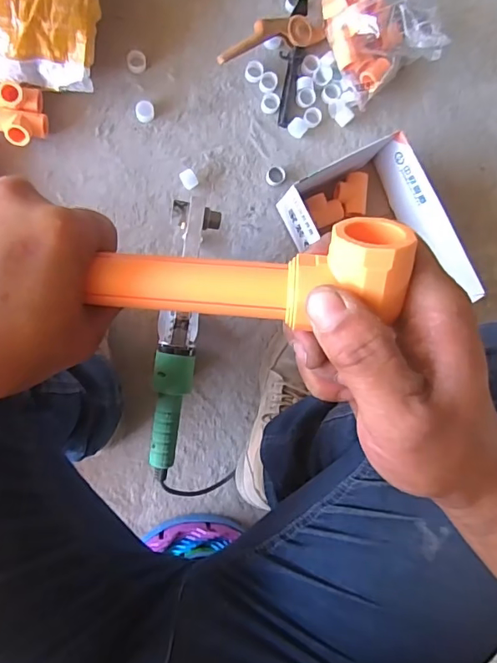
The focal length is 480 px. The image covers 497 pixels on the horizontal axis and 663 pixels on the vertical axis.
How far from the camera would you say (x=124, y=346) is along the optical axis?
2.372 feet

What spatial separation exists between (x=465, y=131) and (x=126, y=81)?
57.6 centimetres

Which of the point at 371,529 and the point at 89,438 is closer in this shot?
the point at 371,529

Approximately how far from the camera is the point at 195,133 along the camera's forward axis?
0.750 m

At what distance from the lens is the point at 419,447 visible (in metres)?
0.188

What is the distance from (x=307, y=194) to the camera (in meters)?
0.707

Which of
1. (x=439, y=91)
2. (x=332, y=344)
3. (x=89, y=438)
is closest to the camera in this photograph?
(x=332, y=344)

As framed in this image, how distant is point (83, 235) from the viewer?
0.670ft

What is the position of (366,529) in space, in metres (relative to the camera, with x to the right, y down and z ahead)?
(0.085, 0.143, 0.357)

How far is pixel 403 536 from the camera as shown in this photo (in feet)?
1.100

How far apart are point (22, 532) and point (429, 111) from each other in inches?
33.75

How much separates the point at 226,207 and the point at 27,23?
0.364m

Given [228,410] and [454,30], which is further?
[454,30]

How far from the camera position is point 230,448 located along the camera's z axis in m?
0.761

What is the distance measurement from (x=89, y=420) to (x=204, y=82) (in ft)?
1.819

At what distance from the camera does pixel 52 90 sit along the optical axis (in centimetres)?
68.7

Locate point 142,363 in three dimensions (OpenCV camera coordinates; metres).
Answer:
(-0.162, 0.049, 0.733)

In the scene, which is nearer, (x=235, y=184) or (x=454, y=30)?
(x=235, y=184)

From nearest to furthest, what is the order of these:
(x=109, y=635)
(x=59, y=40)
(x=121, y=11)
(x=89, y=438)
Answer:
(x=109, y=635) < (x=89, y=438) < (x=59, y=40) < (x=121, y=11)

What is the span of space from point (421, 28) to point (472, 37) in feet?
0.520

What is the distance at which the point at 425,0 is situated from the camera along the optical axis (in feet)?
2.377

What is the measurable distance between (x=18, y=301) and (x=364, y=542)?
29.4cm

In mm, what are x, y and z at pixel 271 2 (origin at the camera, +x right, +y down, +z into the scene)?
(37, -543, 775)
